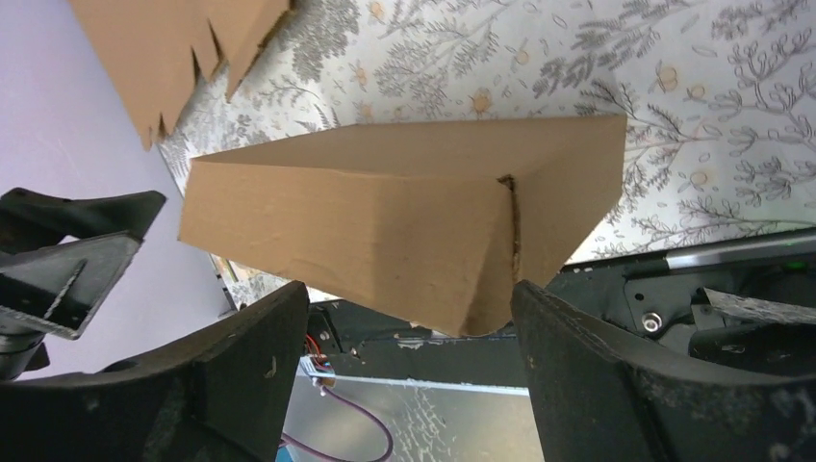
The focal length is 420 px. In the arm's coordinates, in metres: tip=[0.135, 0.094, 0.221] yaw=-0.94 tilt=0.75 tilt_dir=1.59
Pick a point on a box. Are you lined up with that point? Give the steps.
Box: at (403, 214)
Going straight down, the gripper lands at: (434, 268)
Gap right in the picture ≈ -0.023 m
Gap up in the picture ≈ 0.012 m
Picture right, in the arm's axes = (cos(yaw), sin(yaw)) = (cos(-0.94), sin(-0.94)) = (0.590, -0.808)
Picture up, in the arm's axes = (-sin(yaw), cos(yaw)) = (0.808, 0.590)
Move = gap right · picture right + gap up · picture up = -0.023 · (0.590, -0.808) + 0.012 · (0.808, 0.590) = (-0.004, 0.026) m
Target = tip + move = (0.135, 0.094) + (-0.004, 0.026) = (0.131, 0.120) m
Length of the move = √((-0.004)² + 0.026²) = 0.026 m
Lined up (within 0.02 m)? 0.026 ≥ 0.02, so no
